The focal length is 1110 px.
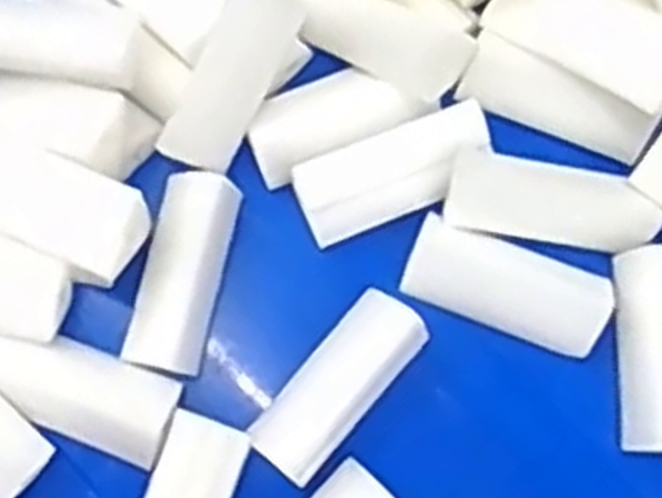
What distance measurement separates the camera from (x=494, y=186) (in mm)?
257

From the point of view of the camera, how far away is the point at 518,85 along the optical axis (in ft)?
0.865

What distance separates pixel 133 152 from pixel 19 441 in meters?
0.070

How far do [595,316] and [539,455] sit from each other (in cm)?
3.4

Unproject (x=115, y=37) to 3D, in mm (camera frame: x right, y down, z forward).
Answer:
(-49, -48, 249)

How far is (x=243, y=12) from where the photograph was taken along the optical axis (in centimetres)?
24.1

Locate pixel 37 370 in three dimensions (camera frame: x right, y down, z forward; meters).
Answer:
(-0.067, 0.028, 0.248)

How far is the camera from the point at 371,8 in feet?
0.840

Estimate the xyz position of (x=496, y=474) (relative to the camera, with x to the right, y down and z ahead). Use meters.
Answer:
(0.038, 0.052, 0.256)

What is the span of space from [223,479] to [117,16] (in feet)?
0.349

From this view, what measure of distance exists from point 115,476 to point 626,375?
0.391 feet

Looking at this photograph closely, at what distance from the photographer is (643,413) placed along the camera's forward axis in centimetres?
25.5

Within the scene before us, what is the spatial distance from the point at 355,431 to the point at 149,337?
0.052 meters

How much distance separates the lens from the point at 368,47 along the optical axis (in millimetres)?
259

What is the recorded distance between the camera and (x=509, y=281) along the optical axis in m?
0.254

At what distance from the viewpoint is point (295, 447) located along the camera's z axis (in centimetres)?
24.5

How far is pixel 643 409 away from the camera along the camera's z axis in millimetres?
255
